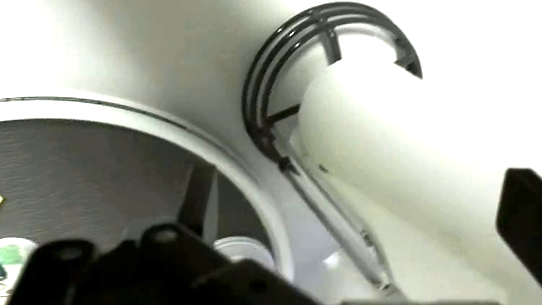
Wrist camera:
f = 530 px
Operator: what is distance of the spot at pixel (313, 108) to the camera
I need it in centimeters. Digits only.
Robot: 40.1
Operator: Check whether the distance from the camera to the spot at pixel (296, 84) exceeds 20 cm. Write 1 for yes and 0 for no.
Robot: 1
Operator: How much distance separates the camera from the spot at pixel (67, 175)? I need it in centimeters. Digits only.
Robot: 41.3
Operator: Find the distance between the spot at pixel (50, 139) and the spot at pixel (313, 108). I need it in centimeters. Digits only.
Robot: 20.1
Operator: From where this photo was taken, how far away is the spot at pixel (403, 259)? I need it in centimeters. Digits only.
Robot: 30.8
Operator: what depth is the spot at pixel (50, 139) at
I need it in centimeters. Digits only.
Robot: 39.5
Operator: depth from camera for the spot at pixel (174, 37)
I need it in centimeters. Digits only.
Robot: 40.5
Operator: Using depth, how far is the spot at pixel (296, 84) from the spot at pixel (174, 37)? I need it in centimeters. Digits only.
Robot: 11.4
